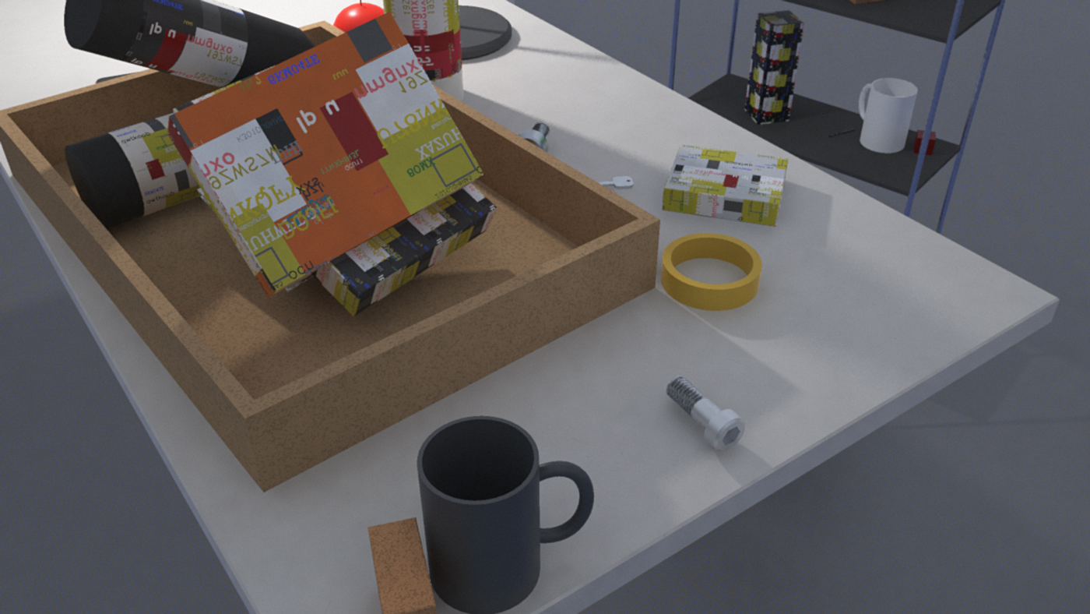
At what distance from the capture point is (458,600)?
65.8 centimetres

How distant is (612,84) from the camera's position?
4.245 ft

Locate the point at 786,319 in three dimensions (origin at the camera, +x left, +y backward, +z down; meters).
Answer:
(-0.216, -0.908, 0.012)

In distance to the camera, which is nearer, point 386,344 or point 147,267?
point 386,344

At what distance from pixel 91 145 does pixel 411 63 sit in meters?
0.34

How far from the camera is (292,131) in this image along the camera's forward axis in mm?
849

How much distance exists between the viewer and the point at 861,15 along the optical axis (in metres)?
1.70

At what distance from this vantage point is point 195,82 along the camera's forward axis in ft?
3.90

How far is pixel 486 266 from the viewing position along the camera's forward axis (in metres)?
0.97

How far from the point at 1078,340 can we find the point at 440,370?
204.8cm

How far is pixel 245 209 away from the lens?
829 mm

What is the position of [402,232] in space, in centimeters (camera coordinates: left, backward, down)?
(12.6, -90.2, -6.6)

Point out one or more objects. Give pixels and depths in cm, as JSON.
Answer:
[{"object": "box", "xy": [726, 185], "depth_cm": 104.2}, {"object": "bolt", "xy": [707, 414], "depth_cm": 77.8}]

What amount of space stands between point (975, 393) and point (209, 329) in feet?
6.00

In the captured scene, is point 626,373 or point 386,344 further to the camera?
point 626,373

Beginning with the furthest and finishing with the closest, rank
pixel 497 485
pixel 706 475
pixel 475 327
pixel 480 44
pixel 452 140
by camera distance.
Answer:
pixel 480 44, pixel 452 140, pixel 475 327, pixel 706 475, pixel 497 485

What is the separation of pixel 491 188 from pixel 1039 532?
1406 millimetres

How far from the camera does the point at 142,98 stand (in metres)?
1.16
